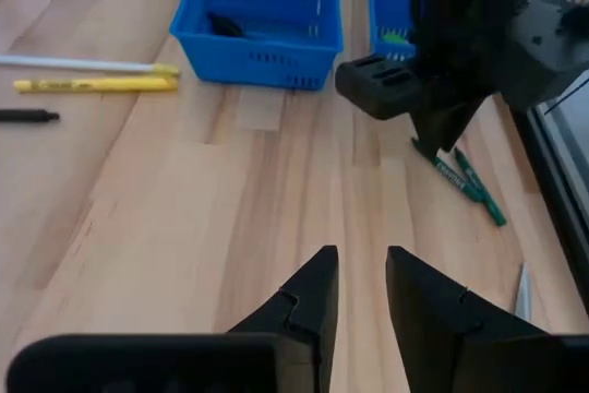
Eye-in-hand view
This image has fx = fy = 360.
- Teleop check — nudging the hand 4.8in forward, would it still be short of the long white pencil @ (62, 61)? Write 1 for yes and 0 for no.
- 1
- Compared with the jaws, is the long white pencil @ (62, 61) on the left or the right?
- It's left for the long white pencil @ (62, 61).
